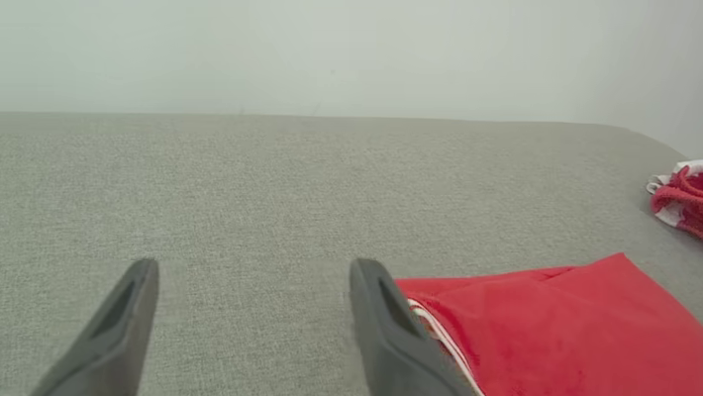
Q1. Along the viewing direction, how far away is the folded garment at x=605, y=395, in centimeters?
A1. approx. 26.7 cm

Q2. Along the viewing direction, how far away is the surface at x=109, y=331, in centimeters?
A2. approx. 7.7 cm

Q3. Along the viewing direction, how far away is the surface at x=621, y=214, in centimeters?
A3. approx. 45.3 cm

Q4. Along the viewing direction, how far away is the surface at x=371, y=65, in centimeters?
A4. approx. 67.1 cm

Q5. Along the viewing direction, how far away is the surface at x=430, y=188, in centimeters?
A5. approx. 40.2 cm

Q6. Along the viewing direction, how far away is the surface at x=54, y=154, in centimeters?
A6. approx. 31.8 cm

